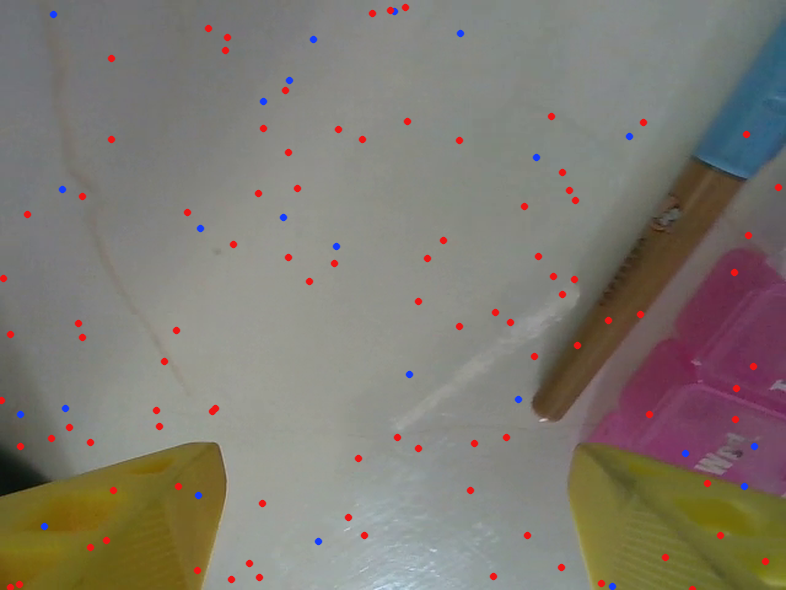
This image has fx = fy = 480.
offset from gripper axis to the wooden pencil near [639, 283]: 0.060 m right, then 0.021 m up
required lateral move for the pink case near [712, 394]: right
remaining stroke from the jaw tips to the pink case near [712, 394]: 0.025 m
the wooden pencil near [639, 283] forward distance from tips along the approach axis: 0.040 m
